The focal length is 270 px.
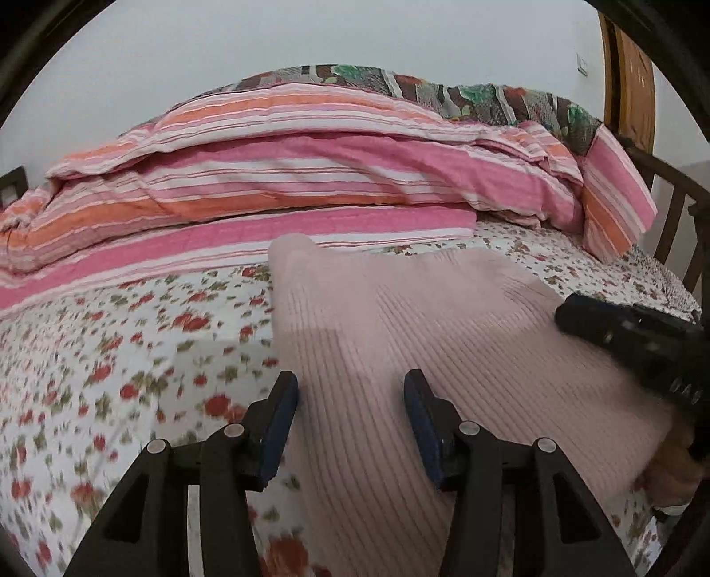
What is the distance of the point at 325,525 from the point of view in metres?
0.076

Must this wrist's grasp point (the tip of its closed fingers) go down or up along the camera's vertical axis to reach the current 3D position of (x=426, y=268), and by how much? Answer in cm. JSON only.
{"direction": "up", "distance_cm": 6.8}

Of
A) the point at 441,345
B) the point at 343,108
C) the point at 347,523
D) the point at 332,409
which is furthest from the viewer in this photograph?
the point at 343,108

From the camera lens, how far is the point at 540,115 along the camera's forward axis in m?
0.380

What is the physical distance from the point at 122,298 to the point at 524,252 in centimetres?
55.2

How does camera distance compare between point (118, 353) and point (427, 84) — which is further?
point (427, 84)

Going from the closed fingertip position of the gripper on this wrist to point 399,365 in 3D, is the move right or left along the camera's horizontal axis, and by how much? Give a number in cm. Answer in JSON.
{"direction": "right", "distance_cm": 2.5}

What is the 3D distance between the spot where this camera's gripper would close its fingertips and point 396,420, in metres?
0.033

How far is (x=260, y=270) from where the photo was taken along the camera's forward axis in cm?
29.3

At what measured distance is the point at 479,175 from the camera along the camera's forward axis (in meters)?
0.363

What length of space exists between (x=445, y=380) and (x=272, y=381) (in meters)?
0.110

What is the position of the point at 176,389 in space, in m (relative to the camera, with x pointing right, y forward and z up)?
(-0.121, 0.157, -0.056)

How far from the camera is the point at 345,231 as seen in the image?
34.4cm

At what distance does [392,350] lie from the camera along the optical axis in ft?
0.473

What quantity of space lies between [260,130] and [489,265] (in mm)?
316

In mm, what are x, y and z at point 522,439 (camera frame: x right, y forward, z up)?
(75, 92, -57)

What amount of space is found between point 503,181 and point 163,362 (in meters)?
0.518

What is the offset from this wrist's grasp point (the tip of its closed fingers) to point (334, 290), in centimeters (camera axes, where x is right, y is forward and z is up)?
(-1.1, 6.0, 4.8)

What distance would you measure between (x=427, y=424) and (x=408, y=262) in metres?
0.173

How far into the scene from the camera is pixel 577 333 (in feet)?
0.399

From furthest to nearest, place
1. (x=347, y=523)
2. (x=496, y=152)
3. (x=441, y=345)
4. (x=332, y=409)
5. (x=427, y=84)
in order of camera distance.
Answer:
(x=427, y=84)
(x=496, y=152)
(x=441, y=345)
(x=332, y=409)
(x=347, y=523)

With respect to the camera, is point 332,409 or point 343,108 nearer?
point 332,409

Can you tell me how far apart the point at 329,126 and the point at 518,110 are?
452 millimetres

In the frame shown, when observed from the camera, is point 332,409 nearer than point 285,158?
Yes

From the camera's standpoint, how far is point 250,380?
0.565 ft

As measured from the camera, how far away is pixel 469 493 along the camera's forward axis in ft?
0.164

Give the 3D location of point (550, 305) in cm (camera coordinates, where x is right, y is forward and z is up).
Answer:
(14.7, 16.2, 0.2)
